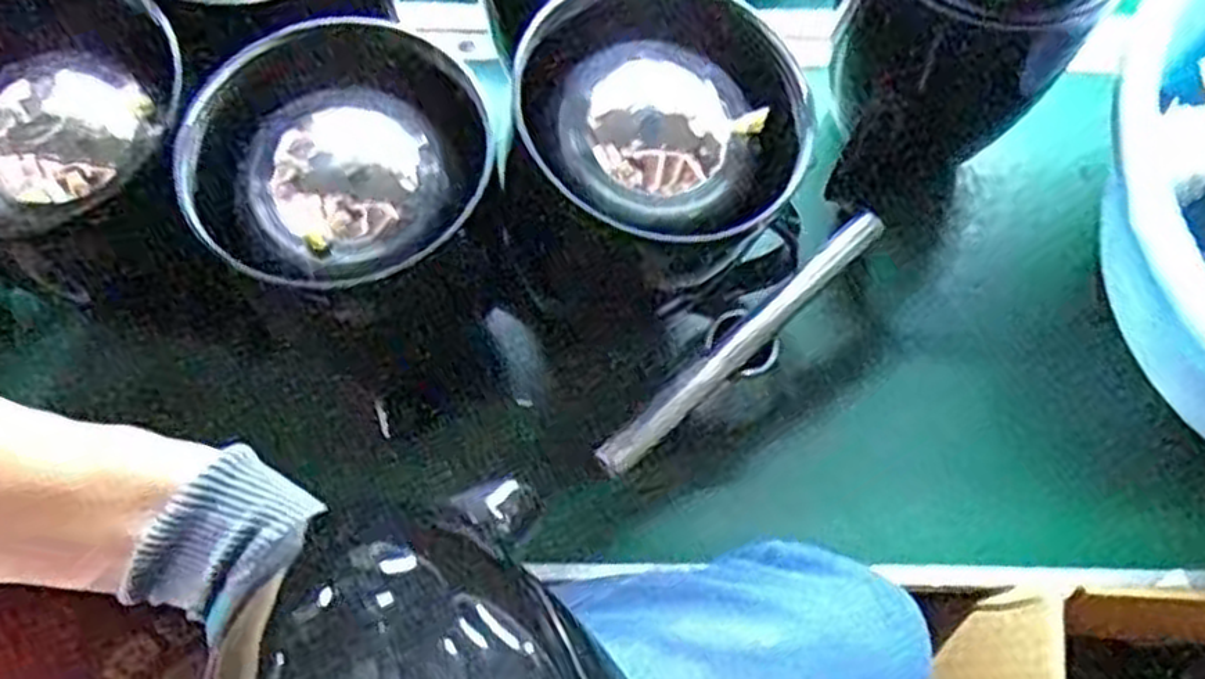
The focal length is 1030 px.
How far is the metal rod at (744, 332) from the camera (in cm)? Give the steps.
Edges: (601, 469), (879, 219)
Real size ≈ 19.3 cm
Apparent size = √((879 − 601)² + (469 − 219)²) = 374 px
Distance = focal length × real size ÷ apparent size = 1030 × 19.3 ÷ 374 = 53.2 cm
